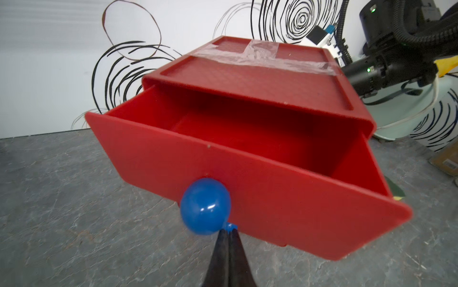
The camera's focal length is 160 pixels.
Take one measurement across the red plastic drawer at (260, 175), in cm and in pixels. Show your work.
True size ≈ 21.4 cm
Endpoints: (191, 52), (303, 250)
Size in the image = √((303 - 191)² + (250 - 52)²) = 227 px
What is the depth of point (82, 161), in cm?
36.1
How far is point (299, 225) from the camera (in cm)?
10.2
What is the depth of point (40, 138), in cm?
40.7
